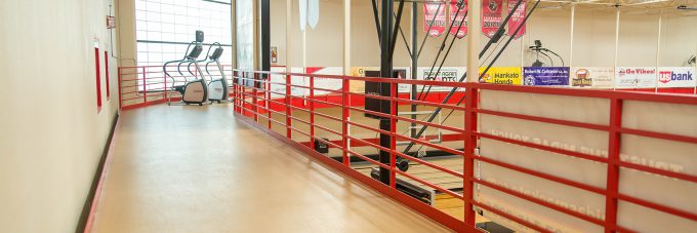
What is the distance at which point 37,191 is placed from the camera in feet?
7.77

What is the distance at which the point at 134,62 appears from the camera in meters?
14.0

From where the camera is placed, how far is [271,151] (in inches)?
279

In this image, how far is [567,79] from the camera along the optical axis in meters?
14.9

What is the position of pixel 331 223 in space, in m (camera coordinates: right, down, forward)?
(-0.12, 0.75, 3.98)

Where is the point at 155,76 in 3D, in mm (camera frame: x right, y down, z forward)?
(-5284, -1093, 15445)

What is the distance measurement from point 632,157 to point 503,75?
12064mm

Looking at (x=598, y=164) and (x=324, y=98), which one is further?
(x=324, y=98)

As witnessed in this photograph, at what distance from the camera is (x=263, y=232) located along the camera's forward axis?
3744mm

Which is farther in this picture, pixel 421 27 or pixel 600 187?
pixel 421 27

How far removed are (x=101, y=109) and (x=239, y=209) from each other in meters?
3.54

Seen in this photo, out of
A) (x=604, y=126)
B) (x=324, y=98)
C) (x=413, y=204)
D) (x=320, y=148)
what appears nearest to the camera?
(x=604, y=126)

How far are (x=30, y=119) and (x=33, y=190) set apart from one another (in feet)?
0.95

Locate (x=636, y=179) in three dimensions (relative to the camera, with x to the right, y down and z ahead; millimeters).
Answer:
(1300, 283, 2555)

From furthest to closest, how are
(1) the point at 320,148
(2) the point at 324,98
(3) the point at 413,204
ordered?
(2) the point at 324,98 > (1) the point at 320,148 > (3) the point at 413,204

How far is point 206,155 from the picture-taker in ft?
22.3

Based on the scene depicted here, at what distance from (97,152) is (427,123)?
380 cm

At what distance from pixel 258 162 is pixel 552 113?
3939mm

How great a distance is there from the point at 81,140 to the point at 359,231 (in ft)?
7.43

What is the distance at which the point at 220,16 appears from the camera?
16.5 m

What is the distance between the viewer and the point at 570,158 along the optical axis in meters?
2.91

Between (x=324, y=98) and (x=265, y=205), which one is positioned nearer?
(x=265, y=205)

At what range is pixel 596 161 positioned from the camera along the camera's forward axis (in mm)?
2766
